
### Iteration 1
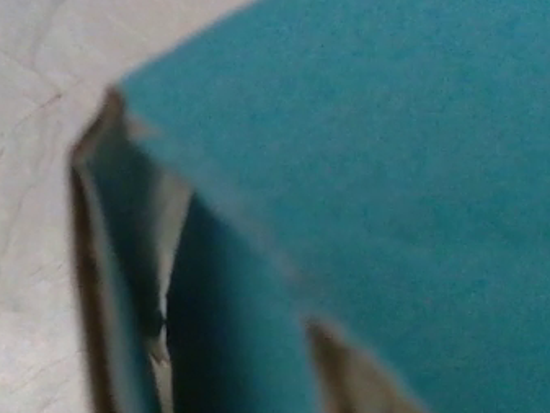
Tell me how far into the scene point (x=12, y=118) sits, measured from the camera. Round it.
24 cm.

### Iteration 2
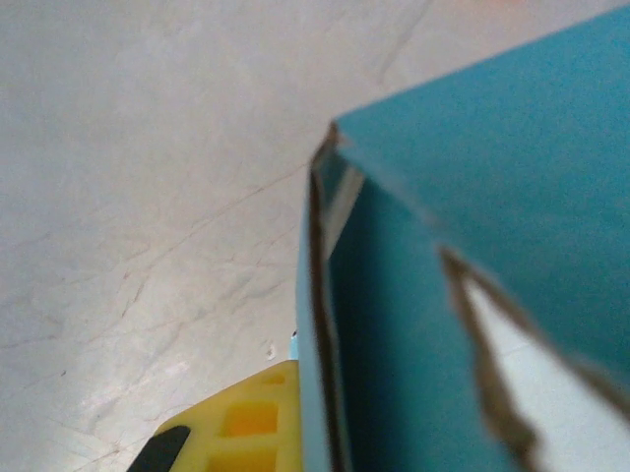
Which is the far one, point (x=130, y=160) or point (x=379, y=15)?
Point (x=379, y=15).
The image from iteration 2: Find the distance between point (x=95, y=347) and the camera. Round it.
18 cm.
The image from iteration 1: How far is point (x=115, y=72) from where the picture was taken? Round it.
28 cm.
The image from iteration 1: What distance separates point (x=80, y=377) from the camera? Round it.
28 cm.
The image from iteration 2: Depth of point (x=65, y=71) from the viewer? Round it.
15 cm.
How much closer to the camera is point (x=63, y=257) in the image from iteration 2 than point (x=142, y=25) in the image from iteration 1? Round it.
13 cm.
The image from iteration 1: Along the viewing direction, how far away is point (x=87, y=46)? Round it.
27 cm.
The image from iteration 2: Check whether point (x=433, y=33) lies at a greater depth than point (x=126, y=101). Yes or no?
Yes.
